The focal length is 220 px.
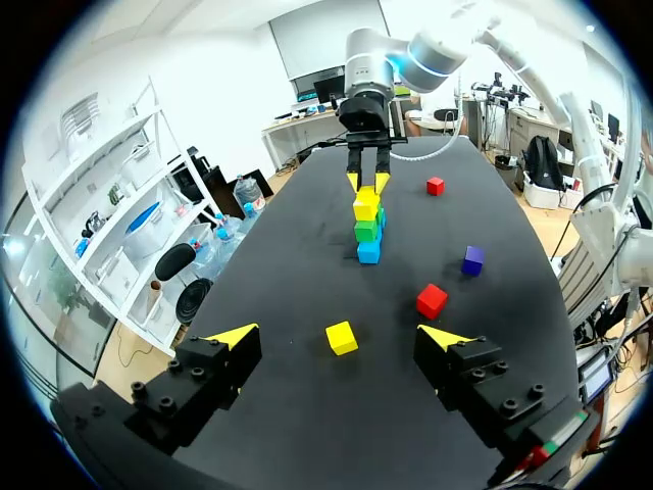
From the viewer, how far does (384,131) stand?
0.323 meters

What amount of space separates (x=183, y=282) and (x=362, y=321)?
1.379 m

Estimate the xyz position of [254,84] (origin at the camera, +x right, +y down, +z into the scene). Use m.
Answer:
(-1.165, -2.353, 2.217)

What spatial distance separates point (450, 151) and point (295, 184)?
1.796ft

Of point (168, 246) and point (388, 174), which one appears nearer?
point (388, 174)

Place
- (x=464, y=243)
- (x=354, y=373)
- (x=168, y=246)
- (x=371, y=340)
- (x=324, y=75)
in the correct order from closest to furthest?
1. (x=354, y=373)
2. (x=371, y=340)
3. (x=464, y=243)
4. (x=168, y=246)
5. (x=324, y=75)

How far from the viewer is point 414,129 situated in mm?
2127

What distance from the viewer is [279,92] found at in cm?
265.2

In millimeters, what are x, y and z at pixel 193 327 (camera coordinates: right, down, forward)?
(-294, 159, 349)

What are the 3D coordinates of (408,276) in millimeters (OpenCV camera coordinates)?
(113, 41, 322)

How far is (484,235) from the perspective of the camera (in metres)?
0.332

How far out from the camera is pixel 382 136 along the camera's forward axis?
0.324 metres

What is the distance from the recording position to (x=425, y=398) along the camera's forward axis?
0.188m

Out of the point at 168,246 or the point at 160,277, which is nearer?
the point at 160,277

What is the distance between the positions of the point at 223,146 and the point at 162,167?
35.00 inches

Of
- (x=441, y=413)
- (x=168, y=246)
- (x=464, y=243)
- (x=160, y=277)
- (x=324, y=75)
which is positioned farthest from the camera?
(x=324, y=75)

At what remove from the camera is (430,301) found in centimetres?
25.0

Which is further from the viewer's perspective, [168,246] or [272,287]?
[168,246]

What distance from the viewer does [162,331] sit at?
3.453 feet

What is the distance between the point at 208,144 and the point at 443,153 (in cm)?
238.3

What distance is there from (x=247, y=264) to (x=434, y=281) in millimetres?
374

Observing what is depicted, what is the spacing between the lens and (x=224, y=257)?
1.232 meters

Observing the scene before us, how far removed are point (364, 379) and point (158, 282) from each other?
1460 mm
